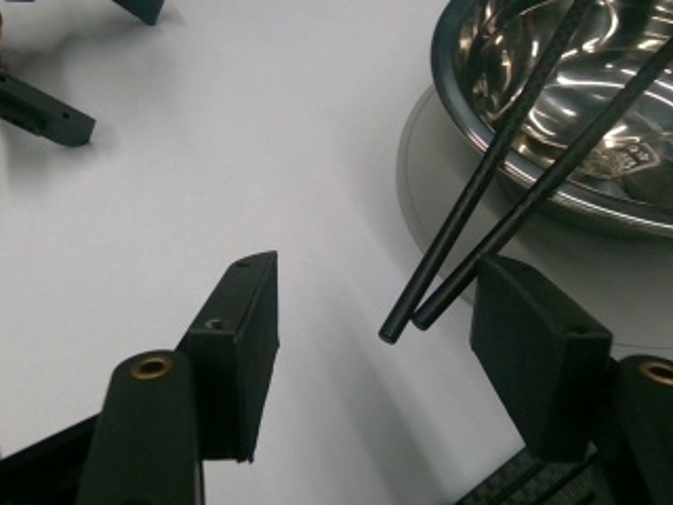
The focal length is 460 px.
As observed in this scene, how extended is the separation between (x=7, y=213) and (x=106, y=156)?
5.2cm

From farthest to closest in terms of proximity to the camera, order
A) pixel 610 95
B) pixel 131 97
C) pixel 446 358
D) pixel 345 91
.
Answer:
pixel 131 97, pixel 345 91, pixel 610 95, pixel 446 358

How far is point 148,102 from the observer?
0.779 ft

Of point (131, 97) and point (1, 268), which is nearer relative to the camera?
point (1, 268)

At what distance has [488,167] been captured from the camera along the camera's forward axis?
10.3cm

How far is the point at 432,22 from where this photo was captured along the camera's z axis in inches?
9.37

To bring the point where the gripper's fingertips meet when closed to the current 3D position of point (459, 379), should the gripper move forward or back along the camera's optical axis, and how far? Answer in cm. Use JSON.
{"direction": "forward", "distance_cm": 3.5}

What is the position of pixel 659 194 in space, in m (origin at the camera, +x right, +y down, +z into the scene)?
(0.116, -0.021, 0.164)

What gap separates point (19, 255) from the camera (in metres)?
0.20

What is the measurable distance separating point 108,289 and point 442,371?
13.3cm

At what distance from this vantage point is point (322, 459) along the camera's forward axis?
141mm

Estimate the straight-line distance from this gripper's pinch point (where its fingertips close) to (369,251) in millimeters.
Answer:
64

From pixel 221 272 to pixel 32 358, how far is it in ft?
0.26

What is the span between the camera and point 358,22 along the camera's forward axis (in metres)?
0.25

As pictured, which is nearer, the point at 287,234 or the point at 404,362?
the point at 404,362

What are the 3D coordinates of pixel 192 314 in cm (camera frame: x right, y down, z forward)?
(-5.4, 2.3, 17.2)

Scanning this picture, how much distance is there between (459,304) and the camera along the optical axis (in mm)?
161

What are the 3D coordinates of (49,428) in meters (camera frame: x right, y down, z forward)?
(-0.100, 0.061, 0.157)

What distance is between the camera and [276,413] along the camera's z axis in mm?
150

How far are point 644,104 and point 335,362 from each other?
0.513 ft

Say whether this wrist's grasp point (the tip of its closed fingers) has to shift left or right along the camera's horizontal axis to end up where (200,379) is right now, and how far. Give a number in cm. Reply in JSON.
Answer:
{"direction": "left", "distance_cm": 2.9}

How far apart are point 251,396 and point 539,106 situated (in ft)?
0.54

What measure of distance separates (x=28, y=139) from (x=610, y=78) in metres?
0.28

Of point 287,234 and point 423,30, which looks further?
point 423,30

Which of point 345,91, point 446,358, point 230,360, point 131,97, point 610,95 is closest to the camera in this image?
point 230,360

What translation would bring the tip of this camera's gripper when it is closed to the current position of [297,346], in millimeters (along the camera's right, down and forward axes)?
(-21, 26, 48)

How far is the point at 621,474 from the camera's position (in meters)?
0.06
